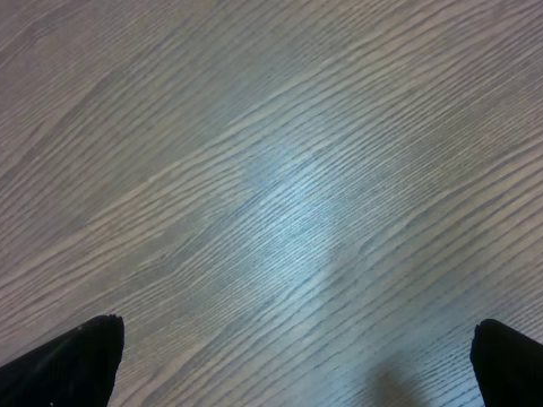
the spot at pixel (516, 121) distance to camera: 0.305 meters
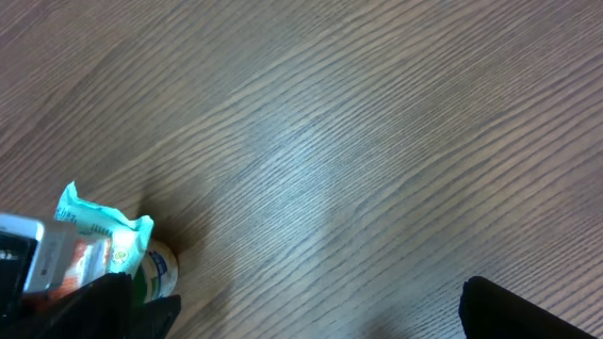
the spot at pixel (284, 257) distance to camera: 0.339 meters
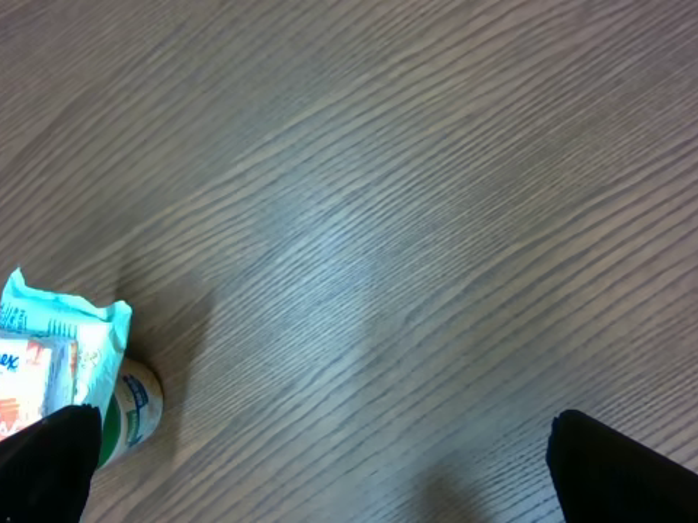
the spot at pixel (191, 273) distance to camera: 0.350 meters
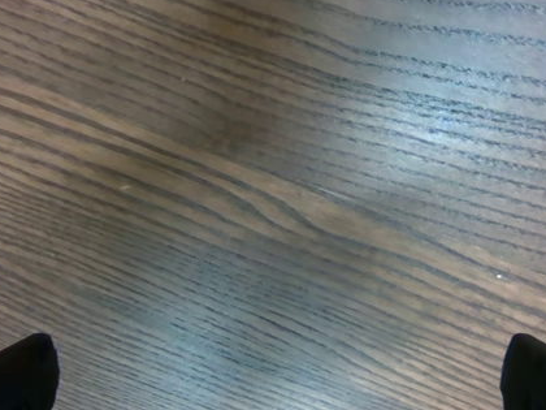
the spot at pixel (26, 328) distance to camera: 0.188 meters
